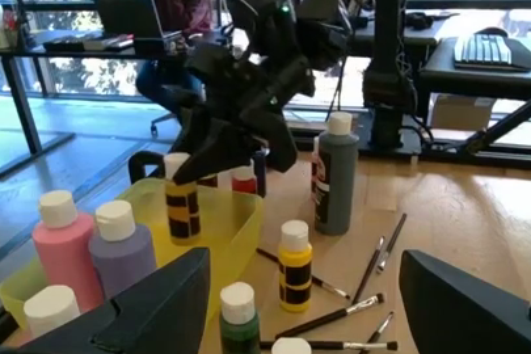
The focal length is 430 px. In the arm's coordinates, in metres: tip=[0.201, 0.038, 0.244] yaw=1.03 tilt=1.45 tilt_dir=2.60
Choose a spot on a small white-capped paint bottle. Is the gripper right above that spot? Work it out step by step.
Small white-capped paint bottle: at (184, 205)
Spot straight below the gripper: below the image
Error right in the image ≈ -0.093 m
Error up in the image ≈ 0.302 m
Image right, in the arm's axes = (cos(yaw), sin(yaw)) = (cos(1.03), sin(1.03)) = (0.515, 0.857)
Image up, in the arm's axes = (-sin(yaw), cos(yaw)) = (-0.857, 0.515)
Move = error right * image right + error up * image up = -0.093 * (0.515, 0.857) + 0.302 * (-0.857, 0.515) = (-0.307, 0.076) m
Goal = tip + move = (0.201, 0.038) + (-0.307, 0.076) = (-0.106, 0.114) m
Length of the move = sqrt((-0.307)^2 + 0.076^2) = 0.316 m
Lined up (within 0.02 m)? 0.316 >= 0.02, so no
